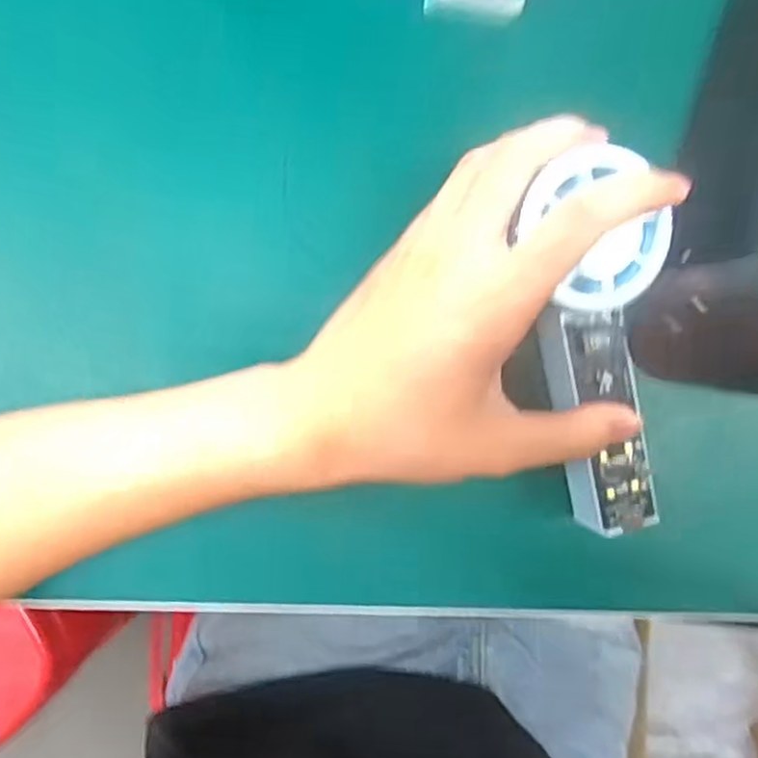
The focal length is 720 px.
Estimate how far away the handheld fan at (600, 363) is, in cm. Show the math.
Endpoints: (605, 141), (585, 528)
Real size ~ 15.4 cm
Size in the image = sqrt((605 - 585)**2 + (528 - 141)**2) = 388 px
Depth = focal length * real size / size in the image = 720 * 15.4 / 388 = 28.6 cm
